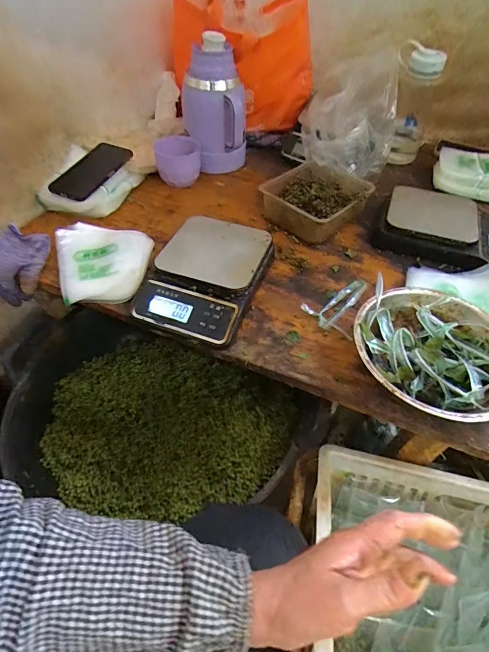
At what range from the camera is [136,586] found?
0.769 feet

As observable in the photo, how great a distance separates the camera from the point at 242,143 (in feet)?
2.611

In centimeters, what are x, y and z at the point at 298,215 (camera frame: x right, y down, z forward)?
(9.2, -19.1, 62.1)

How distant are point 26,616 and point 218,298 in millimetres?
366

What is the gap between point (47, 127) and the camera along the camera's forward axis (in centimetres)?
71.5

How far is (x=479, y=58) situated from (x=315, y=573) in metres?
1.054

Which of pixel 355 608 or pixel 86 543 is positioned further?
pixel 86 543

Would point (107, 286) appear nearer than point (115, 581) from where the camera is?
No

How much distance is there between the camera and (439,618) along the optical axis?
0.362m

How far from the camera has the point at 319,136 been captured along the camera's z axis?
75.9 cm

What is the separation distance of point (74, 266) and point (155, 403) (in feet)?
0.909

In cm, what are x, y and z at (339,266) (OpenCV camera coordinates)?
(16.1, -10.1, 61.4)

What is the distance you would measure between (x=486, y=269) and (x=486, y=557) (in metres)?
0.396

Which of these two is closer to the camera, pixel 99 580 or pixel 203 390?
pixel 99 580

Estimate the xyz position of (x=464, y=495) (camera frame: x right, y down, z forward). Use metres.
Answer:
(0.311, 0.239, 0.512)

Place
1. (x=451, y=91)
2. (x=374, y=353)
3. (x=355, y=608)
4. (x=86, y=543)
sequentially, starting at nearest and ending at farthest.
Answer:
(x=355, y=608) → (x=86, y=543) → (x=374, y=353) → (x=451, y=91)

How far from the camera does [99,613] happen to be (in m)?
0.228

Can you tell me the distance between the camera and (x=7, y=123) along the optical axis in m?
0.581

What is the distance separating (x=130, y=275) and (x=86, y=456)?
298 millimetres

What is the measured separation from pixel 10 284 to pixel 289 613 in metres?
0.572

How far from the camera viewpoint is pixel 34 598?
0.221 meters

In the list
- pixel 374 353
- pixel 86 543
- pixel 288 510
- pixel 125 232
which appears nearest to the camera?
pixel 86 543

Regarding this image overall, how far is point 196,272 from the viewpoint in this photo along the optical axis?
0.547 metres
